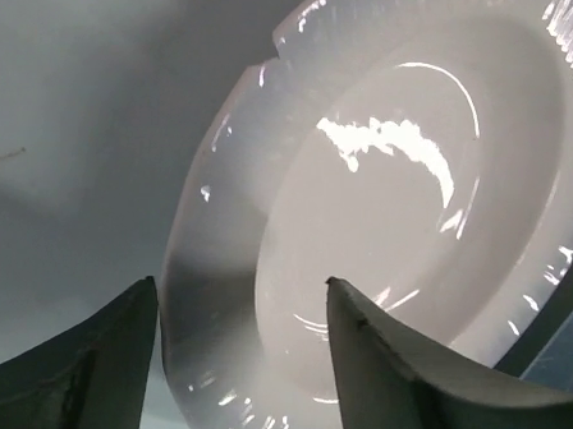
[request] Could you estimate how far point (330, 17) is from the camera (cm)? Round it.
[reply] 12
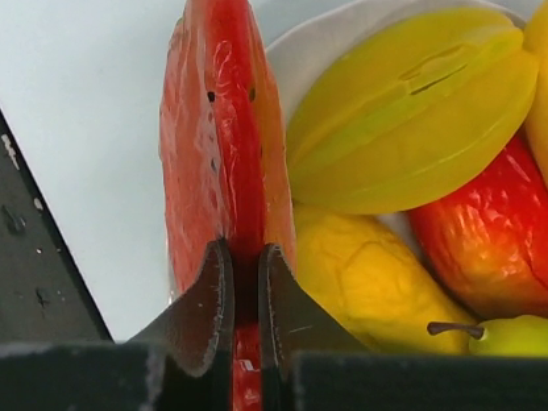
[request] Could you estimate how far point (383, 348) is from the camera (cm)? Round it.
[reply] 20
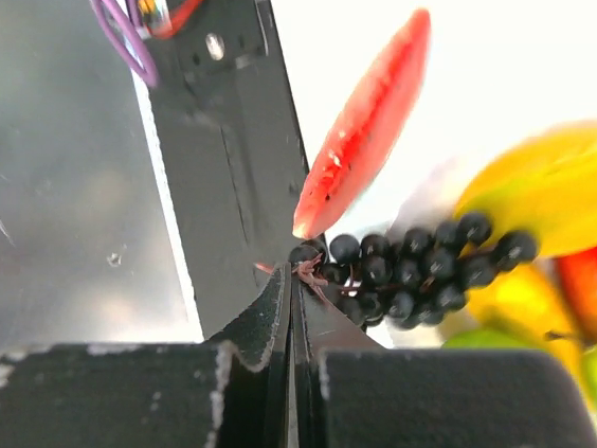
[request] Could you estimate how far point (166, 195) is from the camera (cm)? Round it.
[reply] 35
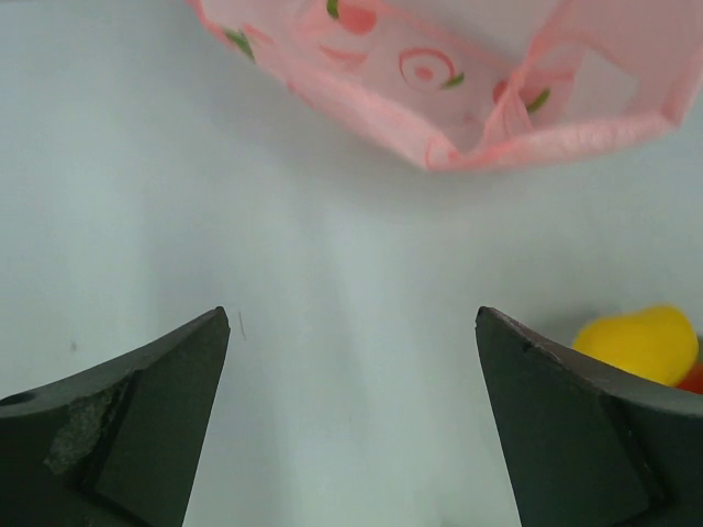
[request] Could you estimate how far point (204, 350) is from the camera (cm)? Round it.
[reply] 13
